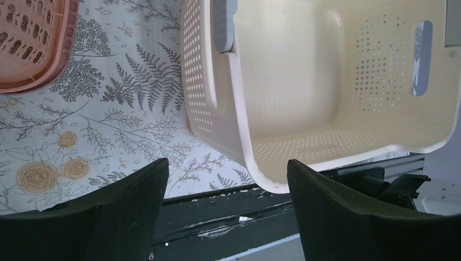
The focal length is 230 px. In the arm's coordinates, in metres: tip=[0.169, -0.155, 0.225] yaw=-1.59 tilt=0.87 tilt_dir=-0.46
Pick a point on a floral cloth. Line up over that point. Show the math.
Floral cloth: at (90, 127)
Where the gripper would land: (161, 131)
Gap right in the image ≈ -0.090 m
Gap up in the image ≈ 0.008 m
Image right, in the arm's axes = (cos(yaw), sin(yaw)) = (cos(-1.59), sin(-1.59)) = (-0.019, -1.000)
Image up, in the arm's axes = (-sin(yaw), cos(yaw)) = (1.000, -0.019)
Move = gap right * image right + gap up * image up = -0.090 * (-0.019, -1.000) + 0.008 * (1.000, -0.019) = (0.010, 0.090) m
Target = tip + move = (0.169, -0.155) + (0.010, 0.090) = (0.179, -0.065) m
Distance to move = sqrt(0.010^2 + 0.090^2) = 0.091 m
Lined up already (within 0.02 m)? 0.091 >= 0.02, so no
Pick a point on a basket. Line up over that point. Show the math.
Basket: at (303, 94)
Where the gripper would land: (161, 131)
Gap right in the image ≈ 0.272 m
Gap up in the image ≈ 0.061 m
Image right, in the arm's axes = (cos(yaw), sin(yaw)) = (cos(-1.59), sin(-1.59)) = (-0.019, -1.000)
Image up, in the arm's axes = (-sin(yaw), cos(yaw)) = (1.000, -0.019)
Move = gap right * image right + gap up * image up = 0.272 * (-0.019, -1.000) + 0.061 * (1.000, -0.019) = (0.056, -0.273) m
Target = tip + move = (0.169, -0.155) + (0.056, -0.273) = (0.225, -0.428) m
Distance to move = sqrt(0.056^2 + (-0.273)^2) = 0.279 m
Lined up already (within 0.02 m)? 0.279 >= 0.02, so no
